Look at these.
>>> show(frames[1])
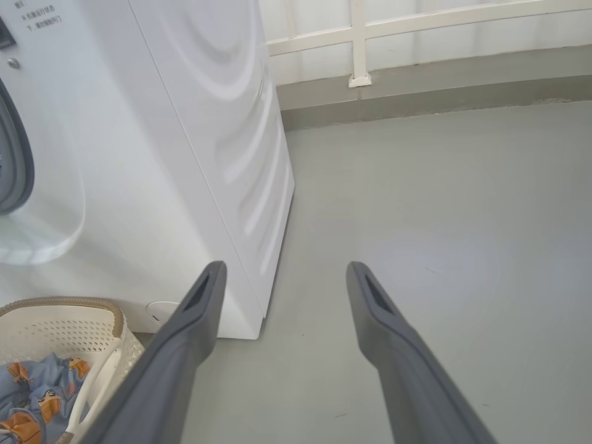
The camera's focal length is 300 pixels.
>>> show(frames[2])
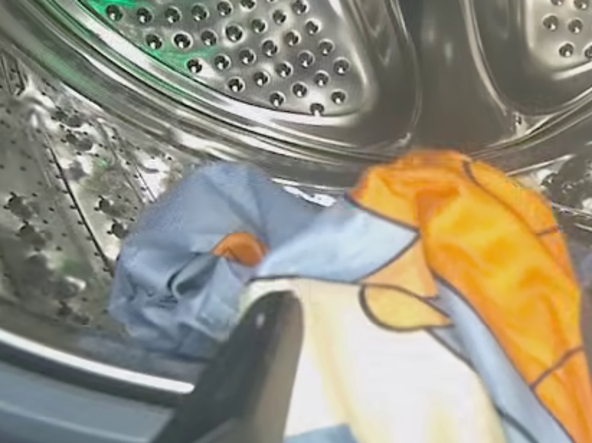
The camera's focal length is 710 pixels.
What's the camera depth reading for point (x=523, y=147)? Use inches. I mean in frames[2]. 15.5
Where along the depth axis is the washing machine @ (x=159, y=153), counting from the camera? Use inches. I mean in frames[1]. 9.0
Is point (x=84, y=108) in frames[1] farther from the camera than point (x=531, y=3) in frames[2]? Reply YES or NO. NO
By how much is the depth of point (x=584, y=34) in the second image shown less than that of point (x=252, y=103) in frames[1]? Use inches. 2.4
